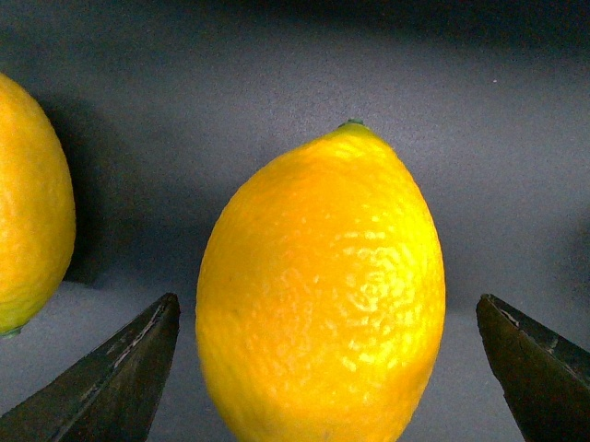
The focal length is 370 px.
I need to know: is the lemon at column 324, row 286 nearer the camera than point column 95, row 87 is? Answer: Yes
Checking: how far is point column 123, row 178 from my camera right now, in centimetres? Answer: About 13 centimetres.
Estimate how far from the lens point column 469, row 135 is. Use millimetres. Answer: 129 millimetres or so.
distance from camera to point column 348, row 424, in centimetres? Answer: It's 7 centimetres away.
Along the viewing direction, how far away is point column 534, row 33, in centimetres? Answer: 13 centimetres, roughly.
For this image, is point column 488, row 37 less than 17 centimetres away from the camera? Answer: Yes
